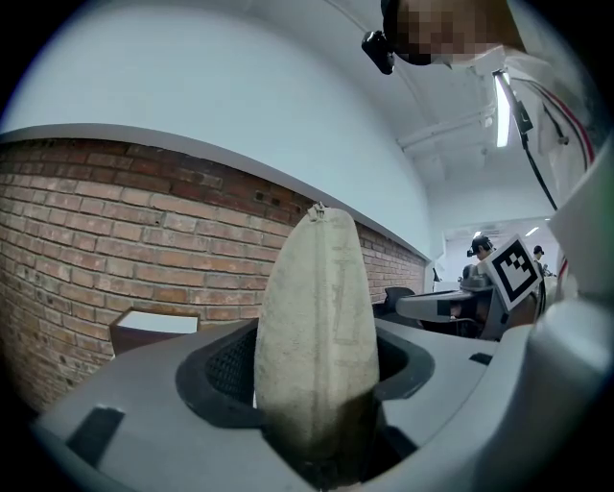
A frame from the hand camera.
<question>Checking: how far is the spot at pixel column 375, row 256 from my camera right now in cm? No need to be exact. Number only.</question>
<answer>110</answer>
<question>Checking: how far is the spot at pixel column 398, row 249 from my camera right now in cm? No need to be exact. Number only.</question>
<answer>144</answer>
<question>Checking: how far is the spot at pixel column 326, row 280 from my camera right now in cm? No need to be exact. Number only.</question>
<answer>8</answer>
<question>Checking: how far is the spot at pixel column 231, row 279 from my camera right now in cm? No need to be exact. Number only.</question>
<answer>49</answer>
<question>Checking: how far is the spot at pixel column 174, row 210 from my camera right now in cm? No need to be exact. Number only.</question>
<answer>38</answer>
